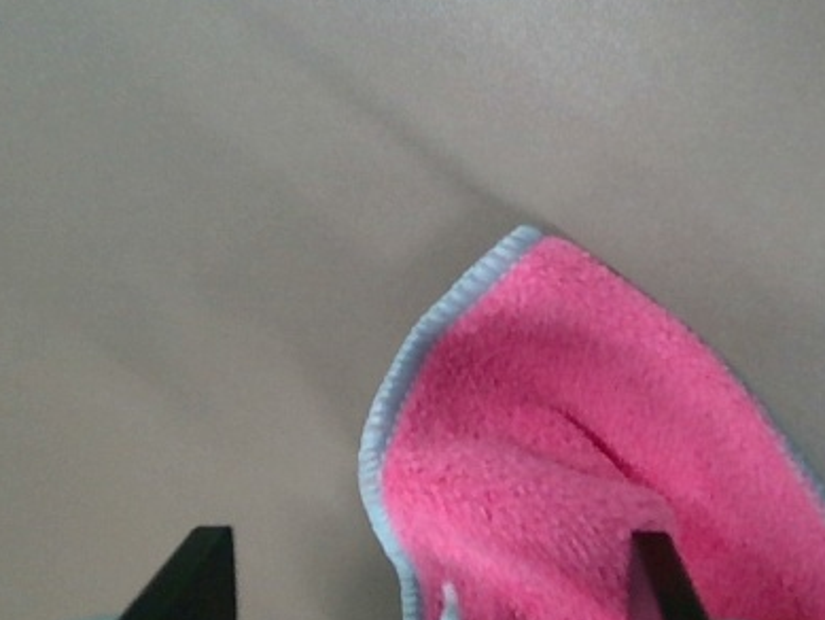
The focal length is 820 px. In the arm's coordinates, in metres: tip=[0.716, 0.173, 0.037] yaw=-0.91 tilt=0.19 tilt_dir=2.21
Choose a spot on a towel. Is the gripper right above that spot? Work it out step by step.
Towel: pixel (552, 417)
Going straight down, the gripper lands at: (439, 558)
Gap right in the picture ≈ 0.020 m
Gap up in the picture ≈ 0.022 m
Picture right, in the arm's axes = (cos(yaw), sin(yaw)) = (cos(-0.91), sin(-0.91)) = (0.614, -0.790)
Picture up, in the arm's axes = (-sin(yaw), cos(yaw)) = (0.790, 0.614)
Move = gap right × picture right + gap up × picture up = 0.020 × (0.614, -0.790) + 0.022 × (0.790, 0.614) = (0.030, -0.002) m
New position = tip + move = (0.716, 0.173) + (0.030, -0.002) = (0.746, 0.171) m
Distance to move = √(0.030² + (-0.002)²) = 0.030 m
Lined up (within 0.02 m)? 0.030 ≥ 0.02, so no
